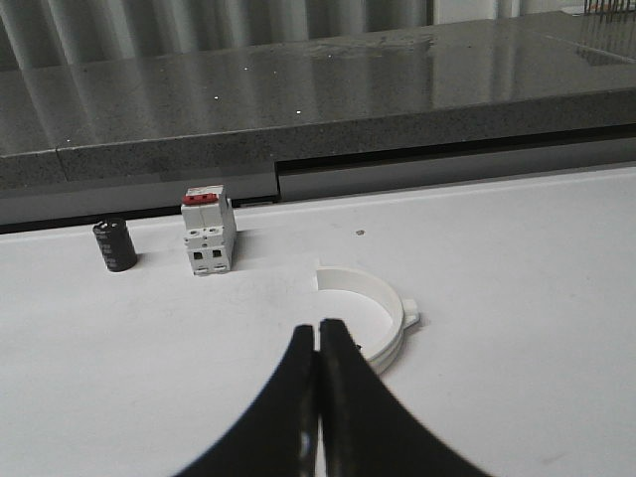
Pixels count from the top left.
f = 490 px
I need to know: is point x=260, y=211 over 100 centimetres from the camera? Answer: No
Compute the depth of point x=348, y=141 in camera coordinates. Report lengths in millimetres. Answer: 537 millimetres, roughly.
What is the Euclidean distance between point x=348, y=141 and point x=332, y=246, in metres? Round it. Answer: ~0.12 metres
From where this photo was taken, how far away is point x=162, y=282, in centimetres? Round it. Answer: That's 47 centimetres.
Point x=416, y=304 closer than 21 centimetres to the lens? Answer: No
